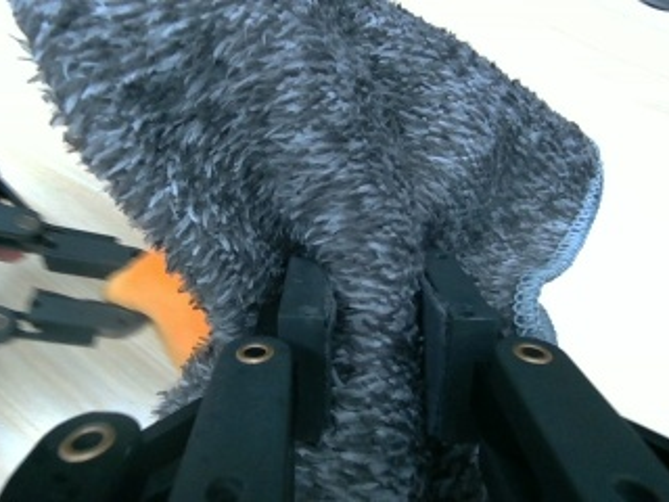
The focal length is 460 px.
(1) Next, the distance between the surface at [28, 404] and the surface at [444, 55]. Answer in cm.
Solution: 24.4 cm.
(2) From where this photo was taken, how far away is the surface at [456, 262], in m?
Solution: 0.091 m.
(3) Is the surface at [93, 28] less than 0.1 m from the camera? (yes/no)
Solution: Yes.
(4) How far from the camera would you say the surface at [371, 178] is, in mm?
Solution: 86 mm.
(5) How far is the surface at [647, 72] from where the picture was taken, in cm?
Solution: 28.1 cm.
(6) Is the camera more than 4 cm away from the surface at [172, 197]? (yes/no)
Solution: Yes.
